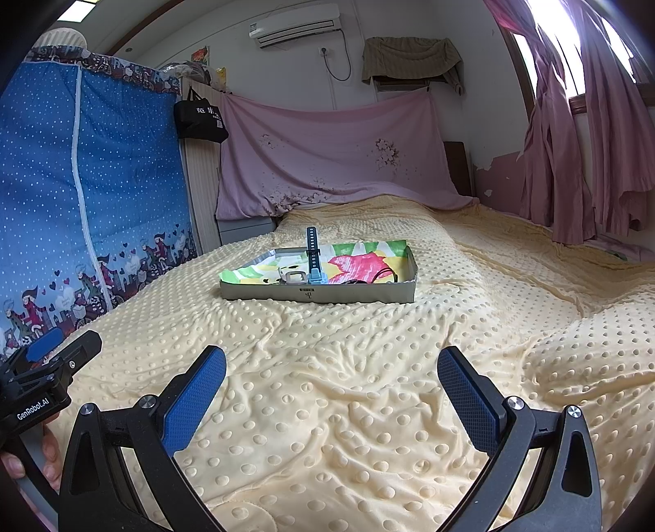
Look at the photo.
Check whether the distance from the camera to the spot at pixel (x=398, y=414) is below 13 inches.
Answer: yep
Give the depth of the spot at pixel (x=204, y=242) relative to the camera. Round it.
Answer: around 59 inches
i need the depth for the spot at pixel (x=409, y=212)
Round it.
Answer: around 47 inches
